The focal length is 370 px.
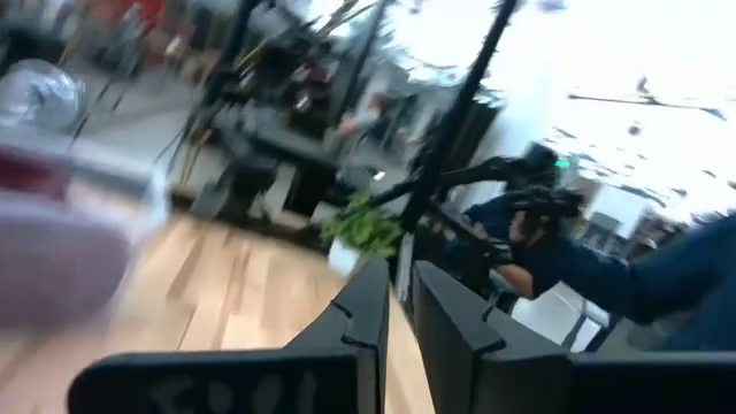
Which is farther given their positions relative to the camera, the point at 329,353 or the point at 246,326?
the point at 246,326

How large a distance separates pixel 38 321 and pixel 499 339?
0.475m

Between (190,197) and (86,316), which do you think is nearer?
(86,316)

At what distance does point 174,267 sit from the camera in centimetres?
51.7

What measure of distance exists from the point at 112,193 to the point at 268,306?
23.7 centimetres

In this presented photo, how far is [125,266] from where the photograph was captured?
0.376 m

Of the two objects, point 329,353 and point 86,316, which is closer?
point 329,353

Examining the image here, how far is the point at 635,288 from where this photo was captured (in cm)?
61.4

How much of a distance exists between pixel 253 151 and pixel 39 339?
49.4 centimetres

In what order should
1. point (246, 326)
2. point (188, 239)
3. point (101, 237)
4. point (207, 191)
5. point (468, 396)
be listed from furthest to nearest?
point (207, 191), point (188, 239), point (246, 326), point (101, 237), point (468, 396)

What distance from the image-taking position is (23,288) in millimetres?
345

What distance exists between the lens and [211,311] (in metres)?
0.462

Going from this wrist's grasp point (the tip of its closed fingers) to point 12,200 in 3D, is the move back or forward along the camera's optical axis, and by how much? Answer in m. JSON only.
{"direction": "forward", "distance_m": 0.192}

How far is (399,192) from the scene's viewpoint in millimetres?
806

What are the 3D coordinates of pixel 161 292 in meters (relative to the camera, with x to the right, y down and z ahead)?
(-0.263, 0.103, 0.463)

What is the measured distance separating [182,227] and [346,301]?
0.626 m

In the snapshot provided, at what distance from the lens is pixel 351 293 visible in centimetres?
8.0

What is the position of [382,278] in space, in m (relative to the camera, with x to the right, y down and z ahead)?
(0.003, 0.016, 0.089)

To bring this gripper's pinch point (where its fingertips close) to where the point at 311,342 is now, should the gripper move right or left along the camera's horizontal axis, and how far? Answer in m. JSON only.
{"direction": "left", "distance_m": 0.020}

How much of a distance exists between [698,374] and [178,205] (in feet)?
2.477

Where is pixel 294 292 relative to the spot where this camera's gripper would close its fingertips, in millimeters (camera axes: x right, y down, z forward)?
(-124, 104, 446)

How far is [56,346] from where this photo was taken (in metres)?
0.349

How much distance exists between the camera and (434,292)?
0.082m

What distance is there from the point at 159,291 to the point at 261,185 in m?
0.356

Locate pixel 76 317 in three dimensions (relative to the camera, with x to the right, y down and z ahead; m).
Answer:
(-0.307, 0.112, 0.384)

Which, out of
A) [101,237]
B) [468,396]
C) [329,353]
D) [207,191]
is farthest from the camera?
[207,191]

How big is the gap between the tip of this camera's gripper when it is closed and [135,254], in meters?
0.375
